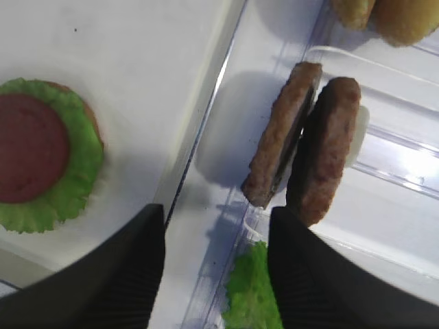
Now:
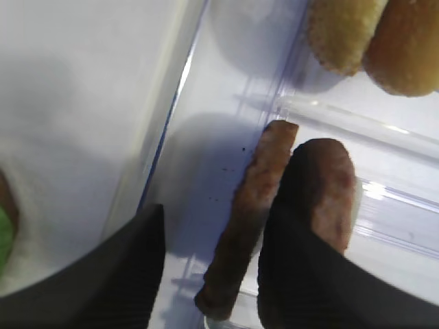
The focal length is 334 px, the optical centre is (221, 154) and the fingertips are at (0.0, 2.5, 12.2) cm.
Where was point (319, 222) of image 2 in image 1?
[333, 123]
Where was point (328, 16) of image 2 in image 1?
out of view
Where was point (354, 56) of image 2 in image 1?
[362, 8]
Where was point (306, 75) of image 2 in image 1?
[330, 40]
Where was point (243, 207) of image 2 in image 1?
[280, 110]
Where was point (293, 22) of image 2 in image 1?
out of view
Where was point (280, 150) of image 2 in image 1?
[307, 76]
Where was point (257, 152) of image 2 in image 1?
[290, 77]
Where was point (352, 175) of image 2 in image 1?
[359, 95]
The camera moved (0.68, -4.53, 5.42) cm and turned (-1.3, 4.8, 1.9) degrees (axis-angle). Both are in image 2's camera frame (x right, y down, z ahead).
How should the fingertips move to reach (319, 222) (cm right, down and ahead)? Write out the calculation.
Same point in image 1: (333, 123)
Lens distortion: small
Without the rotation = (333, 123) rotated by (1.3, -4.8, -1.9) degrees = (302, 113)
Shift in y = 113 − 222 = -109 px
Pixels from centre = 113 − 154 = -41 px
Depth = (focal length × move down − pixels from centre × move ahead) ÷ shift = (334 × (-4.53) − (-41) × 5.42) ÷ (-109) = (-1513.02 − (-222.22)) ÷ (-109) = -1290.8 ÷ (-109) = 11.8 cm
Right of the camera = (x − centre x) × depth ÷ focal length = (319 − 221) × 11.8 ÷ 334 = 3.5 cm
Down from the camera = (y − centre y) × depth ÷ focal length = (222 − 154) × 11.8 ÷ 334 = 2.4 cm
Offset = (right, down, depth) − fingertips = (3.5, 2.4, 11.8) − (0.0, 2.5, 12.2) = (3.5, -0.1, -0.4) cm
Between the fingers? maybe
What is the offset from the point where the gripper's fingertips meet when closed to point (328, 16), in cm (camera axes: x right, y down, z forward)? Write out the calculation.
Same point in image 1: out of view, so can't triangulate
Depth ≈ 12.5 cm
Right of the camera = (x − centre x) × depth ÷ focal length = (328 − 221) × 12.5 ÷ 334 = 4.0 cm
Down from the camera = (y − centre y) × depth ÷ focal length = (16 − 154) × 12.5 ÷ 334 = -5.2 cm
Offset = (right, down, depth) − fingertips = (4.0, -5.2, 12.5) − (0.0, 2.5, 12.2) = (4.0, -7.7, 0.3) cm
Between the fingers? no
